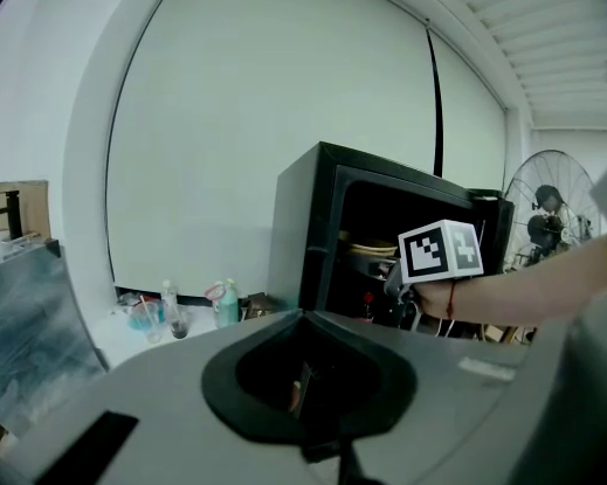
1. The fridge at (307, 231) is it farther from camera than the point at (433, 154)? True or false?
false
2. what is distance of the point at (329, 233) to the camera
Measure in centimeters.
18.1 centimeters
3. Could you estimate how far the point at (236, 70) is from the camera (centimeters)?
50.8 centimeters
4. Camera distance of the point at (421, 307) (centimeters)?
21.1 centimeters
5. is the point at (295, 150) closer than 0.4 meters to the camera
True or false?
false
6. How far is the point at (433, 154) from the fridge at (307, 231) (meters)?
1.201 meters
